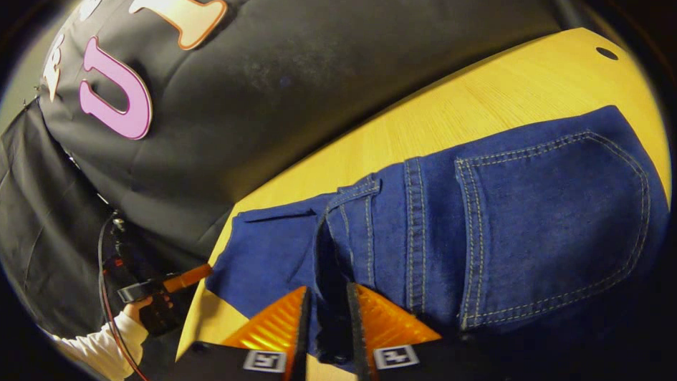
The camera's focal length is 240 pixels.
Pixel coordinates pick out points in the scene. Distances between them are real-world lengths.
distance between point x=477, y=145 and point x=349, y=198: 10.3 cm
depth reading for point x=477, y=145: 14.0 cm
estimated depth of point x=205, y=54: 27.5 cm
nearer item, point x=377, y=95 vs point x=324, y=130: Point x=377, y=95
